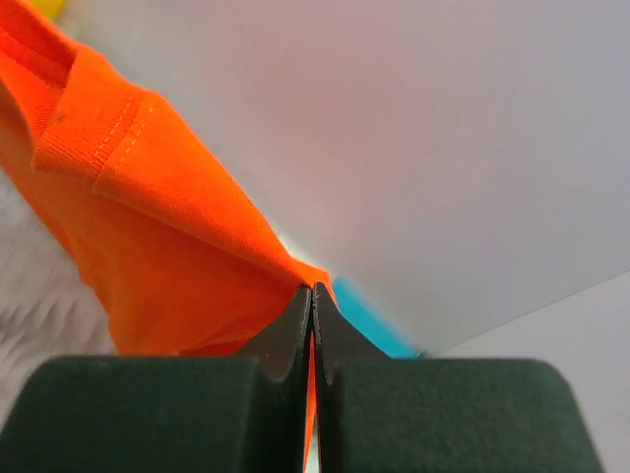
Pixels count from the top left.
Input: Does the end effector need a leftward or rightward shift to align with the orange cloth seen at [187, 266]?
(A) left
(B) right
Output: A
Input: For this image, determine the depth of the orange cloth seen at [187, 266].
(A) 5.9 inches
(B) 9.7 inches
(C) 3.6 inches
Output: A
